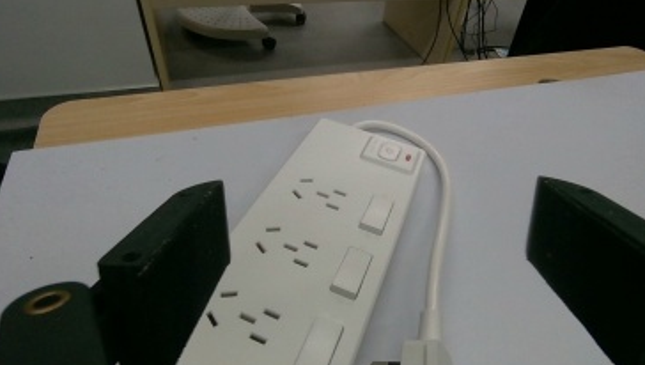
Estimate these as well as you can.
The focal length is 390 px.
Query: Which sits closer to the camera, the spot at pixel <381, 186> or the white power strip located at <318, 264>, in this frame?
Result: the white power strip located at <318, 264>
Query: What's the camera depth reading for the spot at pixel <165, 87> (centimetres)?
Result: 134.5 cm
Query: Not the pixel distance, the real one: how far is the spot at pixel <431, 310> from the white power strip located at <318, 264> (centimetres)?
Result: 6.1 cm
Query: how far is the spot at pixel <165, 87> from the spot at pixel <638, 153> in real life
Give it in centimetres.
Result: 134.0 cm
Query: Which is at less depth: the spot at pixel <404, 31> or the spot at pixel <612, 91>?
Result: the spot at pixel <612, 91>
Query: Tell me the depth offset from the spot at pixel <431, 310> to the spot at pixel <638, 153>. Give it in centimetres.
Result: 15.4 cm
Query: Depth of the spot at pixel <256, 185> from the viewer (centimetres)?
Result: 27.6 cm
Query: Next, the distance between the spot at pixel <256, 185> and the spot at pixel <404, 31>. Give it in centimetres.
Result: 177.6 cm
